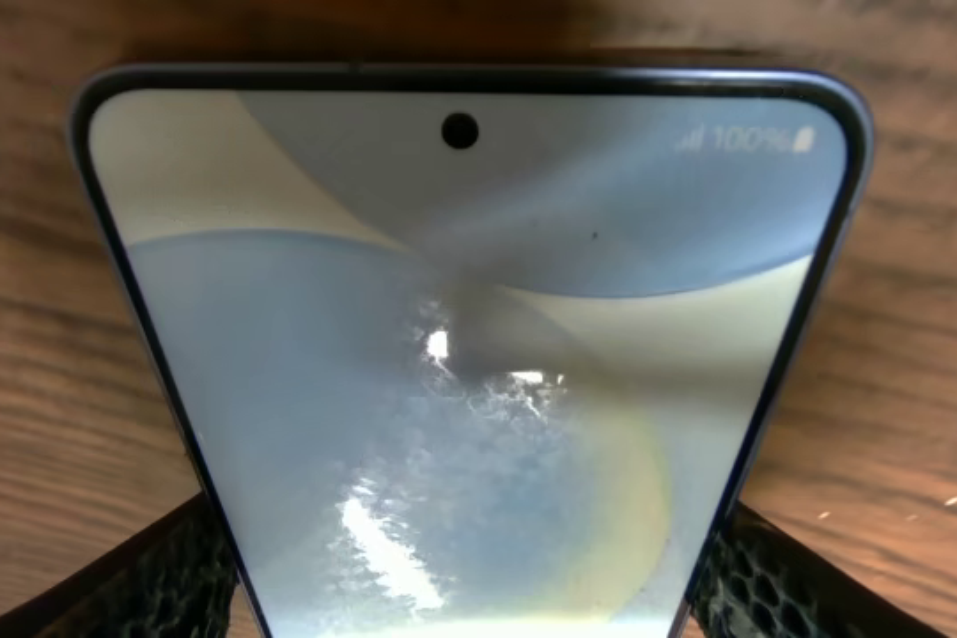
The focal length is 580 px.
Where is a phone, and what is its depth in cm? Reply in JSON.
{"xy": [474, 266], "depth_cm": 6.3}
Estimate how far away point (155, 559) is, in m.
0.07
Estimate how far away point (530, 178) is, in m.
0.06
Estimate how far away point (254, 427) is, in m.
0.08
